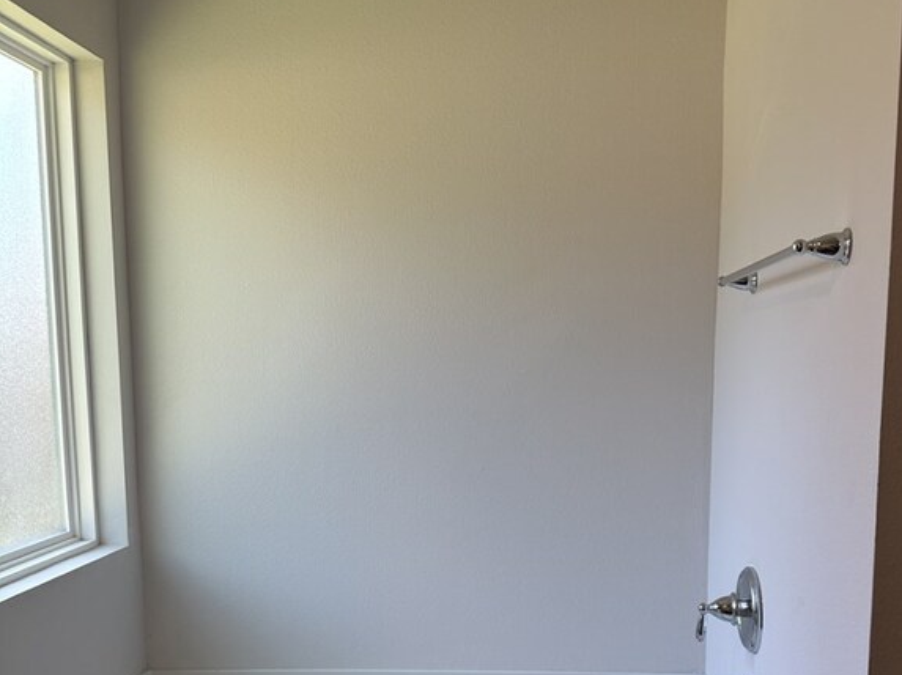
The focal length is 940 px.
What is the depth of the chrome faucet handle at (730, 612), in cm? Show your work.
Opposite edges: (751, 566), (751, 655)
True size ≈ 17.1 cm
Apparent size = 655 - 566 = 89 px
Depth = focal length * true size / apparent size = 940 * 17.1 / 89 = 180.6 cm
